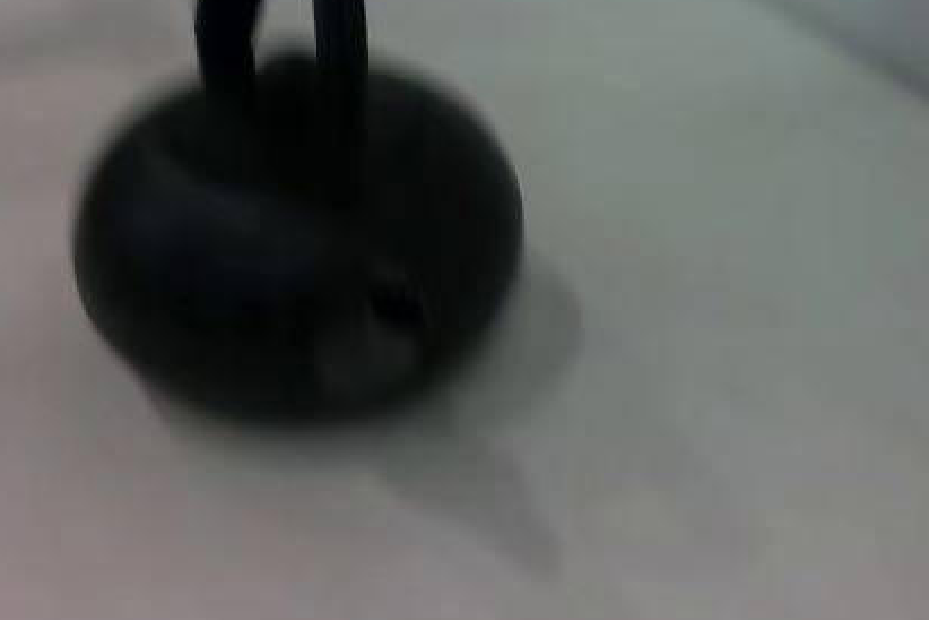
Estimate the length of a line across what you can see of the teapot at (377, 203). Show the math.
True span ≈ 11.0 cm
Edge pixels: (163, 97), (517, 273)
Span in pixels = √((517 - 163)² + (273 - 97)²) = 395 px
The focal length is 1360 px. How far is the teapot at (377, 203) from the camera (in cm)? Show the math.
Distance from the camera = focal length · true span / span in pixels = 1360 · 11.0 / 395 = 37.9 cm
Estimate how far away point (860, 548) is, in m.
0.358
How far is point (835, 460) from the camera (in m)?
0.385
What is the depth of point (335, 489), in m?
0.372
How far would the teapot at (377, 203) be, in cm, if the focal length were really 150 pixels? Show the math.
Distance from the camera = focal length · true span / span in pixels = 150 · 11.0 / 395 = 4.2 cm
